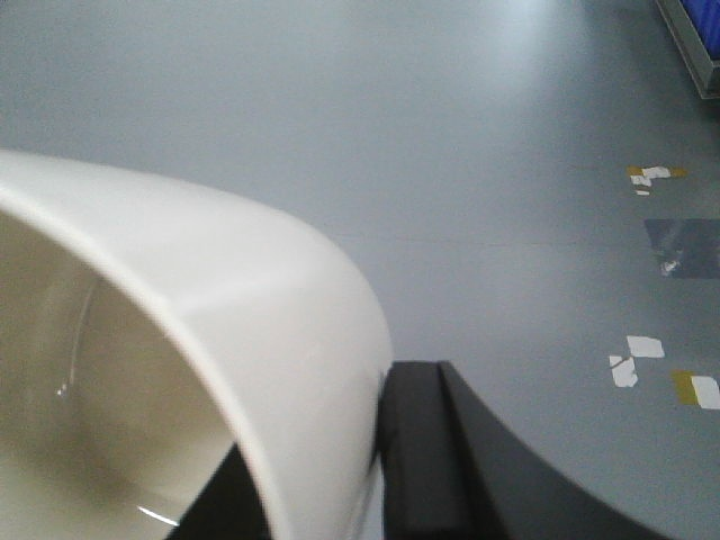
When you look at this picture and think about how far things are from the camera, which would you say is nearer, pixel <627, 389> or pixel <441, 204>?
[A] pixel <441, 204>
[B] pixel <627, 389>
B
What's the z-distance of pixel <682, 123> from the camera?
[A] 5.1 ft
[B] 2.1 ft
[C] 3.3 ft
A
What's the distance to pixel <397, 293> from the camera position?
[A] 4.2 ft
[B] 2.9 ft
A
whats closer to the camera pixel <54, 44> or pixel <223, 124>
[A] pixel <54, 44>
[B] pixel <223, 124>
B
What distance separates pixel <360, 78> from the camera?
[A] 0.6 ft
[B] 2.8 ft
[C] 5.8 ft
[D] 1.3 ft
C
